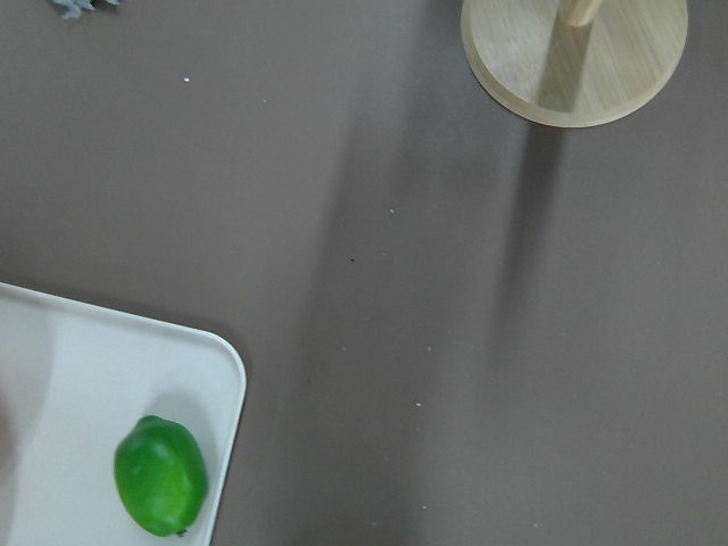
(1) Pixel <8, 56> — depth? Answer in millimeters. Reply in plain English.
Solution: Looks like 409 mm.
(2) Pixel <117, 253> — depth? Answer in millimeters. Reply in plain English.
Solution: Looks like 381 mm.
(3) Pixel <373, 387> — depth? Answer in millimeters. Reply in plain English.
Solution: Looks like 353 mm.
